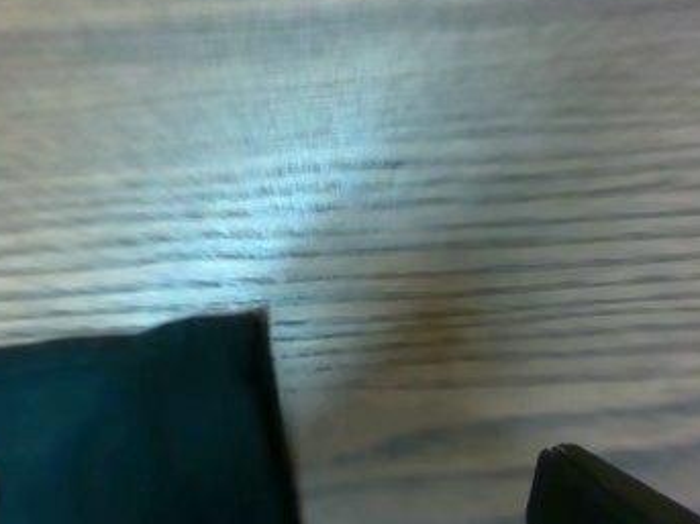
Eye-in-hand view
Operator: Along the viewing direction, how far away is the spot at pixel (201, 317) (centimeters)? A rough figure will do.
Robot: 14 cm from the camera.
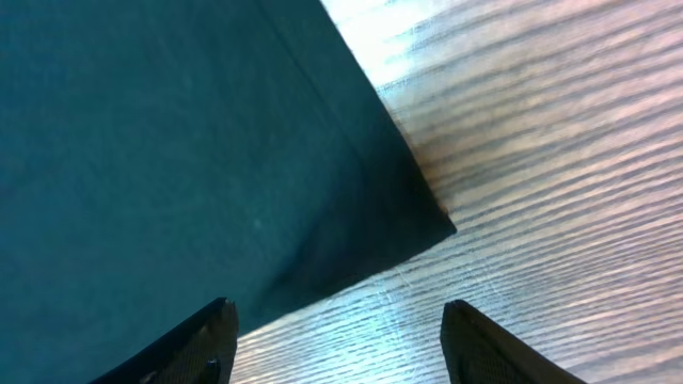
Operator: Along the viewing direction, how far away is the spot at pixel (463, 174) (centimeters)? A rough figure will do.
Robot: 13 cm from the camera.
